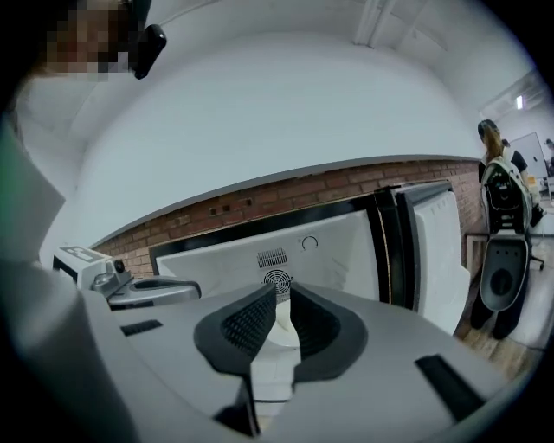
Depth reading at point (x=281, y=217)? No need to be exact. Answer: approx. 0.18 m
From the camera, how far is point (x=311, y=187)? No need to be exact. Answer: approx. 0.59 m
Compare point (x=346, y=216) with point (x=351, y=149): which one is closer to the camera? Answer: point (x=346, y=216)
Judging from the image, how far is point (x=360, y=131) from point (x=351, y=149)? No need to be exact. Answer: approx. 0.13 m
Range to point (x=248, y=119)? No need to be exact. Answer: approx. 0.50 m
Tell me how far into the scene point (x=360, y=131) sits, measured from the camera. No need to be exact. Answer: approx. 0.48 m
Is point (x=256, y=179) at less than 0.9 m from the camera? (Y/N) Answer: Y
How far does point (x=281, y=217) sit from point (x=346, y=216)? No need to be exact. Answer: approx. 0.09 m
